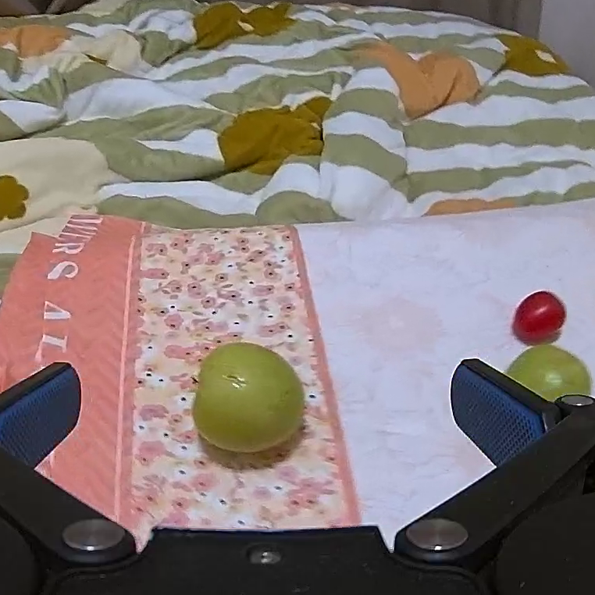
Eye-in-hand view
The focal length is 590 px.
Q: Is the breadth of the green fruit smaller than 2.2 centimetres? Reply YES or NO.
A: NO.
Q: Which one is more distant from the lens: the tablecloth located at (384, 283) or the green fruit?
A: tablecloth
